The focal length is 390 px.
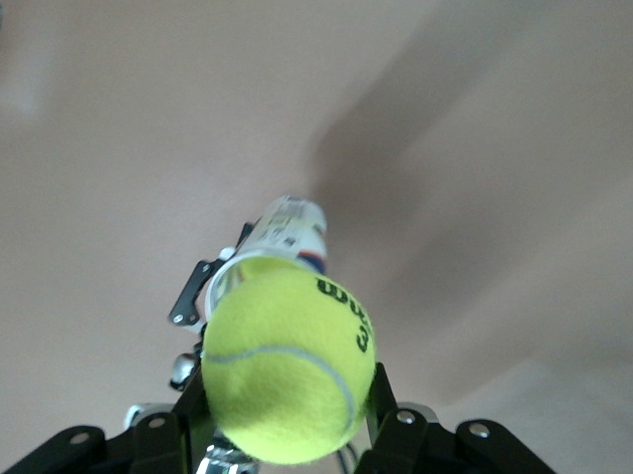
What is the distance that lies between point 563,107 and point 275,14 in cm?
31.6

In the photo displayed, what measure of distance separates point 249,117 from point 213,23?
104 mm

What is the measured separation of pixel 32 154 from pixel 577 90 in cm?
66.4

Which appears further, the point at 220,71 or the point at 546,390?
the point at 546,390

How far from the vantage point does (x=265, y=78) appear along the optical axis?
0.434m

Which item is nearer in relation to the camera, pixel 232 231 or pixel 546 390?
pixel 232 231

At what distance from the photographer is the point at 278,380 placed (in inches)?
4.69

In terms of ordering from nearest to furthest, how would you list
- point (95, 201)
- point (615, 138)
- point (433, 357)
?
1. point (615, 138)
2. point (95, 201)
3. point (433, 357)

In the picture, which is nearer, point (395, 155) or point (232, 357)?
point (232, 357)

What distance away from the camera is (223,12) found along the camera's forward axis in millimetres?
406

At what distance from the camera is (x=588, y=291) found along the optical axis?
20.13 inches

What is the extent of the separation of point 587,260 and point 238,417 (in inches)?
20.52

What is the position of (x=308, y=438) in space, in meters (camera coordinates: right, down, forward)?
(-0.002, 0.064, 0.122)

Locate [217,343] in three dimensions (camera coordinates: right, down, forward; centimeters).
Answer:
(-3.3, 3.6, 12.9)

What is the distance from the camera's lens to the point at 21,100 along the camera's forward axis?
1.590 ft

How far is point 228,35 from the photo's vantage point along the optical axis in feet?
1.366

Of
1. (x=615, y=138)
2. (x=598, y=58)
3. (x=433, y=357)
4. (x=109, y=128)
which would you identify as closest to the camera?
(x=598, y=58)

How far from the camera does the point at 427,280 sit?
0.539 meters

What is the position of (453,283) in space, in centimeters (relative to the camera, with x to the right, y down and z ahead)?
(18.9, 6.5, 53.5)

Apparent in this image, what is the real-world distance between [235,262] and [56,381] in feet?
2.560

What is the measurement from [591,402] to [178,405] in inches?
28.02

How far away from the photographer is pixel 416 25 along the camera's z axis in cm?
38.8

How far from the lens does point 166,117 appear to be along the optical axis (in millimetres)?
471
